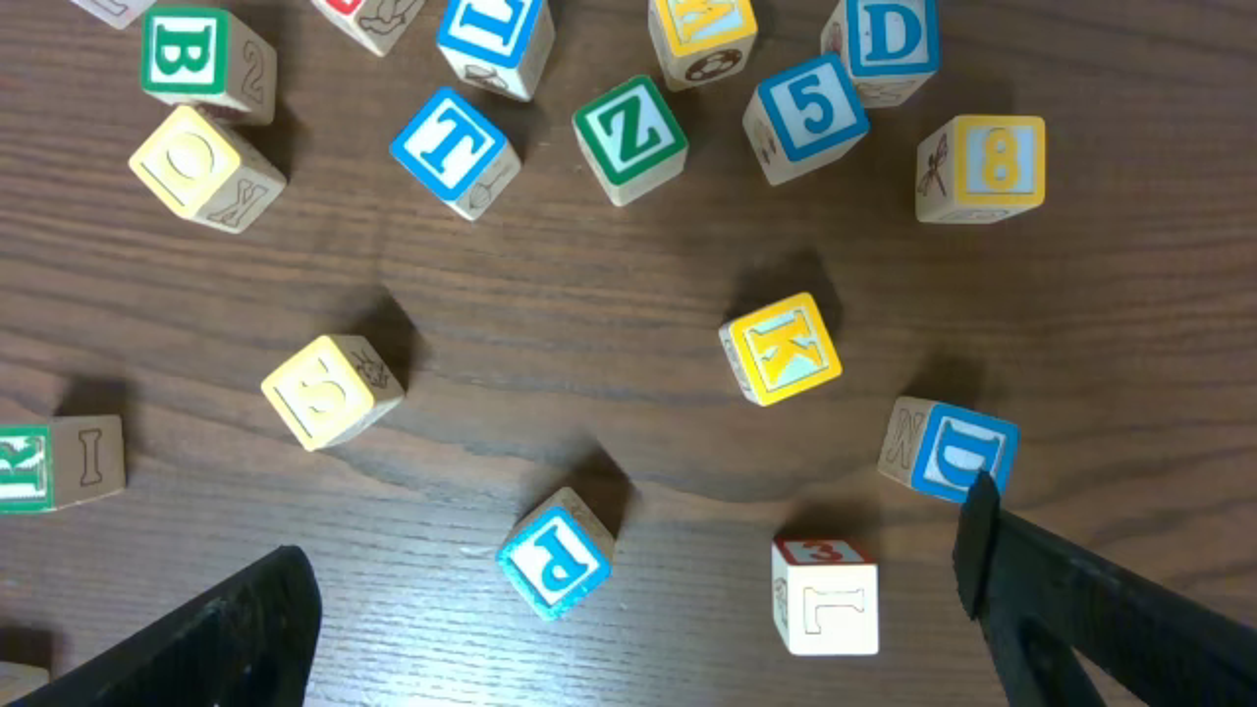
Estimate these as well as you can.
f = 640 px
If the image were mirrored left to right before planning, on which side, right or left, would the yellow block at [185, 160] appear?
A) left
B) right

B

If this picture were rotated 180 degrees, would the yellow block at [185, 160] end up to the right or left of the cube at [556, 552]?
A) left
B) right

B

